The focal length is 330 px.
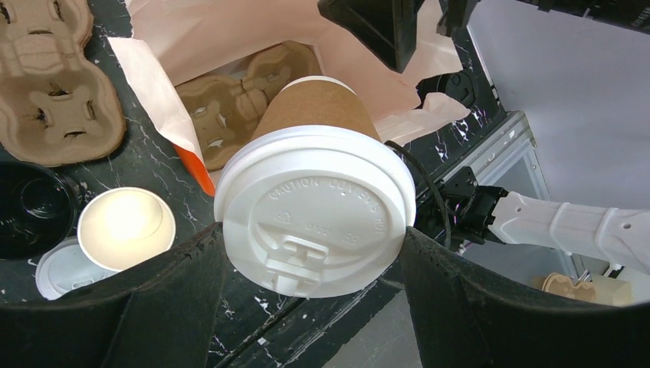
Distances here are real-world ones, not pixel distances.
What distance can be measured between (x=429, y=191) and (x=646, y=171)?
386mm

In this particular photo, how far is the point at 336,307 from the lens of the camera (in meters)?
0.56

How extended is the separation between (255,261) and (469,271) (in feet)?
0.28

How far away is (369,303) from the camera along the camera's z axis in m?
0.58

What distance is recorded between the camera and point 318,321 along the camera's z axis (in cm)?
54.5

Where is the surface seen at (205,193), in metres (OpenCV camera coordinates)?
(-0.156, 0.009, 0.453)

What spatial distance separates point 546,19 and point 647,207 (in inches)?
16.21

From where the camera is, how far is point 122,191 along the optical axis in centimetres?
33.1

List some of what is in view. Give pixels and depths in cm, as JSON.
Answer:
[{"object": "cardboard carrier", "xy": [230, 107], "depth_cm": 42.4}, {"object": "takeout coffee", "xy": [314, 184], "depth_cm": 12.2}]

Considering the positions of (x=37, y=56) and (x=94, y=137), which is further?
(x=94, y=137)

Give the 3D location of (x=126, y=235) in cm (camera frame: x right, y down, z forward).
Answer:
(-19.7, 5.0, 33.6)

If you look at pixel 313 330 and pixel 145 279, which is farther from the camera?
pixel 313 330

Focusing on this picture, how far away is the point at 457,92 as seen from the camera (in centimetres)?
54.9

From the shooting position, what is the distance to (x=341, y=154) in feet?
0.39

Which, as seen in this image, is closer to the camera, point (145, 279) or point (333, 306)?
point (145, 279)

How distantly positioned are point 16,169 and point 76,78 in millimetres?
111

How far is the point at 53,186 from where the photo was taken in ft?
1.19

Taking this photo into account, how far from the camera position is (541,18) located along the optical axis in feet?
1.82
